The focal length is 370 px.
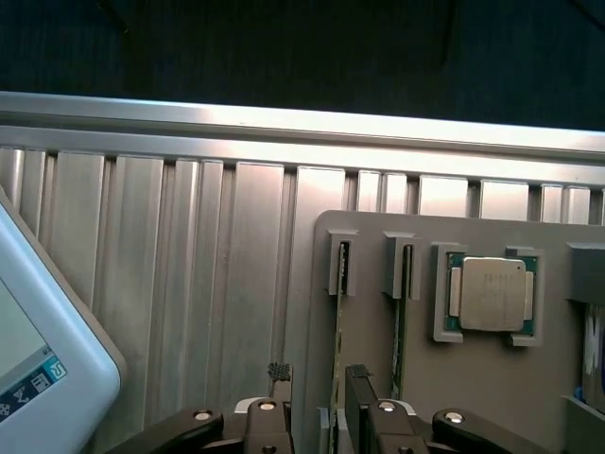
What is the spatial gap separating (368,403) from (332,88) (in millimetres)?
1080

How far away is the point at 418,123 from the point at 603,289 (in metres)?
0.14

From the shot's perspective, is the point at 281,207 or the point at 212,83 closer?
the point at 281,207

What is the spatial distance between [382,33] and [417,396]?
111.9 cm

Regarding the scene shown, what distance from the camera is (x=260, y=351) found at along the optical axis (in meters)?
0.24

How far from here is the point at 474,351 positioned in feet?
0.76

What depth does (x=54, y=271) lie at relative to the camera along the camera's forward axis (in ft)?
0.70

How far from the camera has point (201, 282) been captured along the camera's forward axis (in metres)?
0.24

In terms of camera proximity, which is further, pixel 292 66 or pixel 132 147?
pixel 292 66

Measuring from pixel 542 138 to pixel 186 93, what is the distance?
103.7 centimetres

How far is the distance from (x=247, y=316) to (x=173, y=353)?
54 mm

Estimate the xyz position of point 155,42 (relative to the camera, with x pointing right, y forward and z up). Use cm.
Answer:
(-43.5, 109.6, 56.3)

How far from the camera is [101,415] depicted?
8.15 inches

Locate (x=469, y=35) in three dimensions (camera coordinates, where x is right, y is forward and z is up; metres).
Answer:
(0.499, 1.096, 0.583)

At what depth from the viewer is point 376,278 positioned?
0.766ft

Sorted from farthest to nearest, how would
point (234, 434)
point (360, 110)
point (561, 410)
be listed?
point (360, 110), point (561, 410), point (234, 434)

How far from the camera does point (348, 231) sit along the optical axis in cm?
23.5

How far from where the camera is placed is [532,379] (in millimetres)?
230

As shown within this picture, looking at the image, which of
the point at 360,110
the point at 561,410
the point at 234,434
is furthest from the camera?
the point at 360,110

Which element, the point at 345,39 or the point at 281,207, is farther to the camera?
the point at 345,39

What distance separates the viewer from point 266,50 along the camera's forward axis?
3.586 ft

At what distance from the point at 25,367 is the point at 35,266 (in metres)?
0.06

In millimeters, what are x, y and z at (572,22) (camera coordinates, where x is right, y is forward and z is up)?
(809, 1103, 626)
